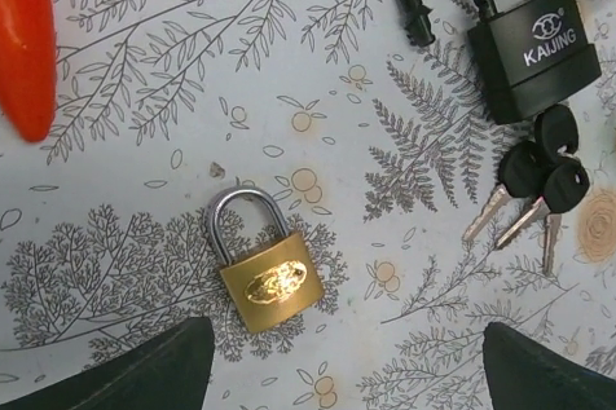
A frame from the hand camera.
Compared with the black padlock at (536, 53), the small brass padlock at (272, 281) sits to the left in the photo.
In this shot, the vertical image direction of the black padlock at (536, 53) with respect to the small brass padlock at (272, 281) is up.
